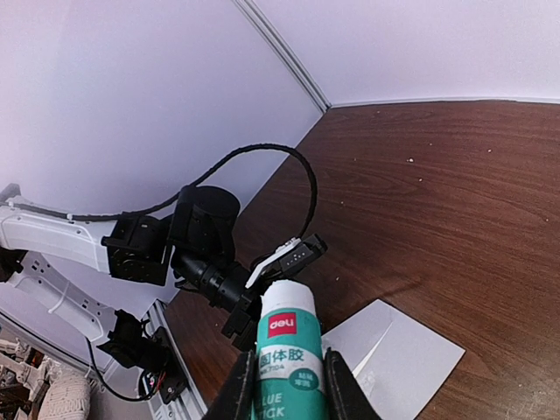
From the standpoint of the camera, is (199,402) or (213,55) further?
(213,55)

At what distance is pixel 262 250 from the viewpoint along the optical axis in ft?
1.854

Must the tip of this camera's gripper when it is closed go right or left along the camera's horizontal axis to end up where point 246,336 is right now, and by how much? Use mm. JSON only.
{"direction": "left", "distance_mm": 42}

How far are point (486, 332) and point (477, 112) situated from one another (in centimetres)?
38.4

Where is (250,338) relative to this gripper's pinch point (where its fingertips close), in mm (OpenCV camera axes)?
(-37, 84, 202)

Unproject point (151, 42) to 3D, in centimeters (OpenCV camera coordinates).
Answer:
(-30.7, -38.5, 56.9)

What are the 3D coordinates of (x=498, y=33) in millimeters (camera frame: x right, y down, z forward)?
(354, -288, 341)

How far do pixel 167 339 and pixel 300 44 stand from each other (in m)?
0.781

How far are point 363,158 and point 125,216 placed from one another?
431 millimetres

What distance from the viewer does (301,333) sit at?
0.089 metres

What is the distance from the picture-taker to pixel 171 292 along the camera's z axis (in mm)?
706

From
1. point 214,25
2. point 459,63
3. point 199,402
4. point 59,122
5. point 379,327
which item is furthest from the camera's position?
point 214,25

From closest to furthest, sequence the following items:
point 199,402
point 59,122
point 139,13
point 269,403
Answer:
point 269,403, point 199,402, point 59,122, point 139,13

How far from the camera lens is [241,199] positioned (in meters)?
0.771

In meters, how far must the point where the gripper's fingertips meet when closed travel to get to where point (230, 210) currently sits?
0.241

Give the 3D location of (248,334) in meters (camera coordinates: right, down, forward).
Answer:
(-0.038, 0.134, 0.293)

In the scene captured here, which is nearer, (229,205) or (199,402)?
(229,205)

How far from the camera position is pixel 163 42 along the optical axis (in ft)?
1.912

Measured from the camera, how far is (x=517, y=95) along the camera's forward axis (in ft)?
1.304

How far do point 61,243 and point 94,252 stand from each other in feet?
0.165

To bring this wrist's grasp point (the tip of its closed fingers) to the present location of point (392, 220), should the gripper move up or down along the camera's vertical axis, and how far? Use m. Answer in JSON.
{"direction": "up", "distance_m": 0.036}

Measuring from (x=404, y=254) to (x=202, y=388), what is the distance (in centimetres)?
38.3

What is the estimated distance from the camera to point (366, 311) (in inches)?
13.60

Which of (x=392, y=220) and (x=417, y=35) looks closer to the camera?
(x=392, y=220)

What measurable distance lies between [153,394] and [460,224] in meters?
0.604

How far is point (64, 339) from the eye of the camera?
56.2 cm

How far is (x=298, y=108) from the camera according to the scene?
82.1cm
